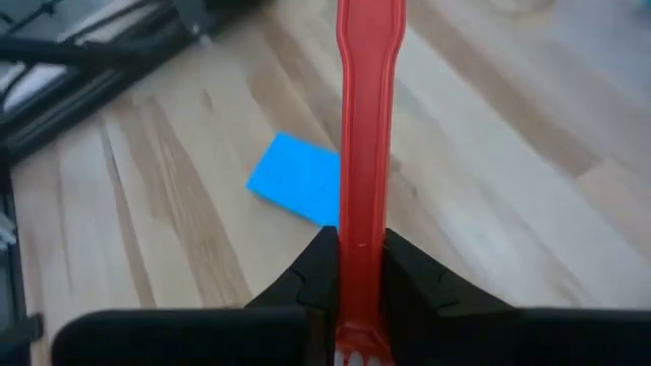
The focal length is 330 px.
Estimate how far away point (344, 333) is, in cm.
8.8
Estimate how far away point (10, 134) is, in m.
0.405
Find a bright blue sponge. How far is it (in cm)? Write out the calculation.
Pixel: (295, 177)
Endpoints: (290, 209), (320, 147)
Apparent size = sqrt((320 - 290)^2 + (209 - 147)^2) = 69 px
Actual size: about 6.3 cm
Distance from the camera = focal length * actual size / apparent size = 330 * 6.3 / 69 = 30.1 cm
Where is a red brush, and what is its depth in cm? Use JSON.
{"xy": [369, 18], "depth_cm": 7.9}
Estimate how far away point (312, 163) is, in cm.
29.8
